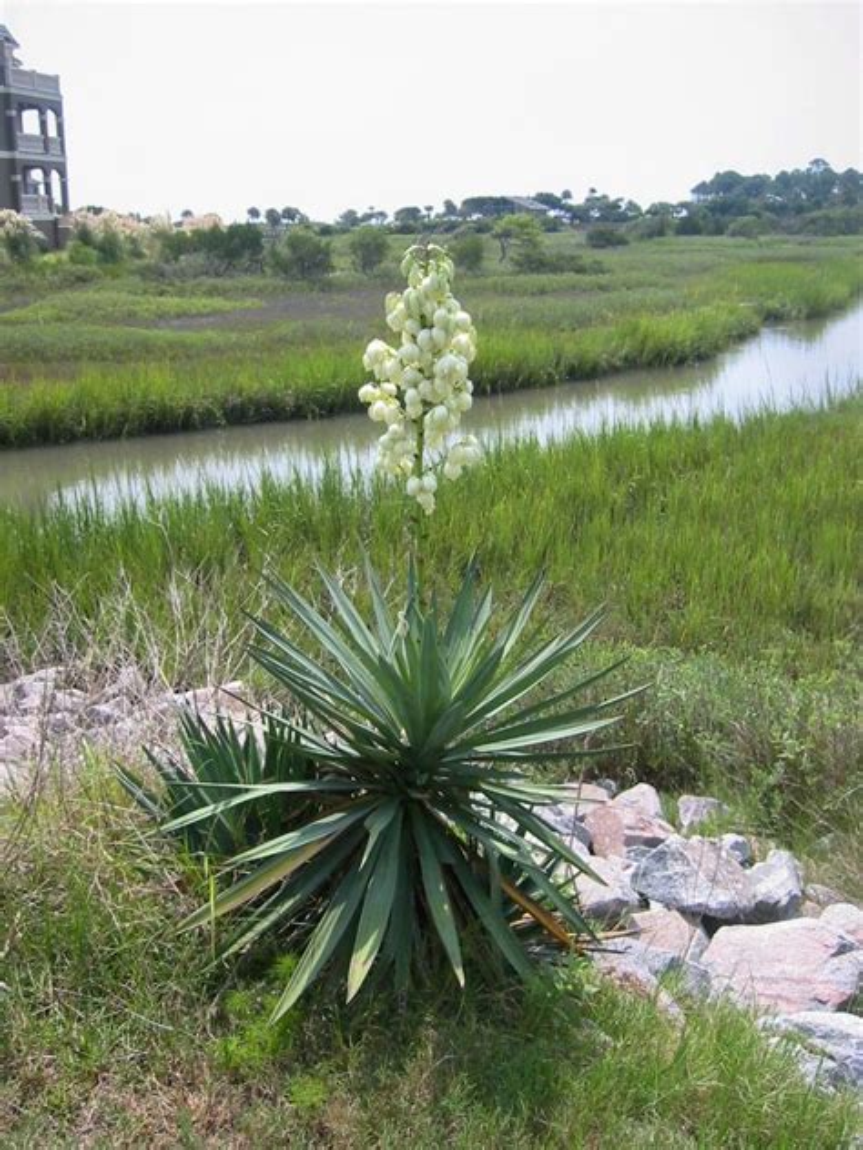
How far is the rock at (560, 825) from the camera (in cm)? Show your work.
Edges: (537, 809), (589, 851)
Actual size ≈ 21.1 cm
Size in pixels = sqrt((589 - 537)^2 + (851 - 809)^2) = 67 px
Focal length ≈ 1190 px
Distance from the camera = focal length * actual size / size in pixels = 1190 * 21.1 / 67 = 374.8 cm
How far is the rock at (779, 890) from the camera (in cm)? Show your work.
Edges: (775, 848), (775, 921)
Actual size ≈ 21.0 cm
Size in pixels = 921 - 848 = 73 px
Distance from the camera = focal length * actual size / size in pixels = 1190 * 21.0 / 73 = 342.3 cm
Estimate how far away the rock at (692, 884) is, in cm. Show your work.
Edges: (633, 865), (752, 892)
Actual size ≈ 34.8 cm
Size in pixels = sqrt((752 - 633)^2 + (892 - 865)^2) = 122 px
Distance from the camera = focal length * actual size / size in pixels = 1190 * 34.8 / 122 = 339.4 cm
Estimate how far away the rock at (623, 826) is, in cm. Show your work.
Edges: (587, 830), (672, 830)
Actual size ≈ 27.6 cm
Size in pixels = 672 - 587 = 85 px
Distance from the camera = focal length * actual size / size in pixels = 1190 * 27.6 / 85 = 386.4 cm
